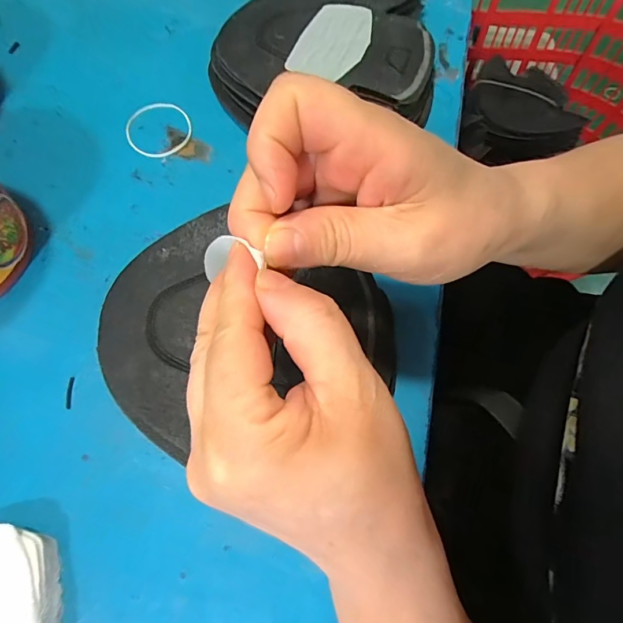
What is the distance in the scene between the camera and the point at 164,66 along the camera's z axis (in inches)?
14.34

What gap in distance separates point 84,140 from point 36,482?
0.838 feet

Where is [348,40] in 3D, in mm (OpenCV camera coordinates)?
(29, -218, 334)

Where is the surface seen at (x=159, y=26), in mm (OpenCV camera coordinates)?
(-140, -263, 382)

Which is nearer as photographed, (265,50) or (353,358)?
(353,358)

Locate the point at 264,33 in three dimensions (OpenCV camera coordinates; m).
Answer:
(-0.039, -0.229, 0.341)

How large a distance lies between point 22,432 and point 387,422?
0.794 feet

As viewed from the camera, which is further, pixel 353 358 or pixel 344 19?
pixel 344 19

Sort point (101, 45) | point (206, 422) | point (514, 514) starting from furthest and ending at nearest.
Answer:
point (101, 45)
point (514, 514)
point (206, 422)

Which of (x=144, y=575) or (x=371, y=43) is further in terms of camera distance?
(x=371, y=43)

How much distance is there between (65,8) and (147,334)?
0.351 m

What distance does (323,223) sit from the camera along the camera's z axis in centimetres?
15.4

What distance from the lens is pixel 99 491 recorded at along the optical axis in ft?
0.817

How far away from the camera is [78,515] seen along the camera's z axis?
0.245 meters

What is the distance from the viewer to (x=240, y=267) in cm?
15.2

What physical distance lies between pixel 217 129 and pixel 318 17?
12.5 centimetres

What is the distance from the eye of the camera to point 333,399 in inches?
5.25

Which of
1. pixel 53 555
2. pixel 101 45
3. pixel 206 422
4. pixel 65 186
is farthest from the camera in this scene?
pixel 101 45

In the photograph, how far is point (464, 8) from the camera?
39.5cm

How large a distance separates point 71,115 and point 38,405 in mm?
237

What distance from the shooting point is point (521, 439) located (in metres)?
0.294

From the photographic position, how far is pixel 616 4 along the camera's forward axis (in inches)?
25.84

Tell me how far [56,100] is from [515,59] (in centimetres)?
77.1
